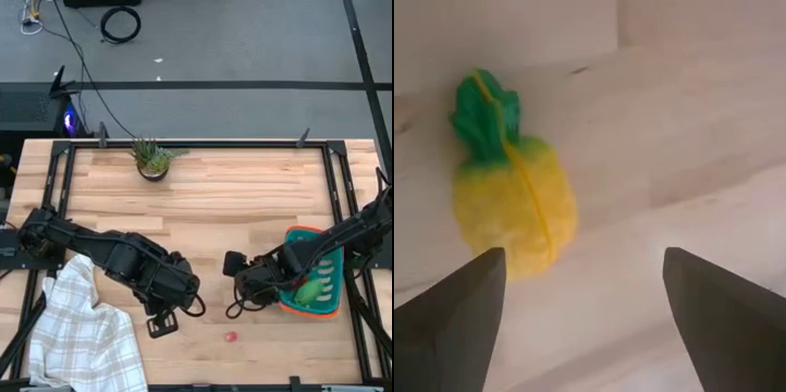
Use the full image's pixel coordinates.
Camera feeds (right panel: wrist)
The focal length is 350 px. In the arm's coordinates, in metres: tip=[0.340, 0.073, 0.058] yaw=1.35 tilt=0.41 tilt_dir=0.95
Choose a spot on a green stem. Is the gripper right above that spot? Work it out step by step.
Green stem: at (485, 120)
Spot straight below the gripper: (556, 212)
Offset right in the image ≈ -0.019 m
Offset up in the image ≈ 0.032 m
Image right, in the arm's axes = (cos(yaw), sin(yaw)) = (cos(1.35), sin(1.35)) = (0.219, 0.976)
Image up, in the arm's axes = (-sin(yaw), cos(yaw)) = (-0.976, 0.219)
Move = offset right × image right + offset up × image up = -0.019 × (0.219, 0.976) + 0.032 × (-0.976, 0.219) = (-0.035, -0.012) m
Goal = tip + move = (0.340, 0.073) + (-0.035, -0.012) = (0.305, 0.061) m
Length of the move = √((-0.035)² + (-0.012)²) = 0.037 m
Lined up (within 0.02 m)? 0.037 ≥ 0.02, so no
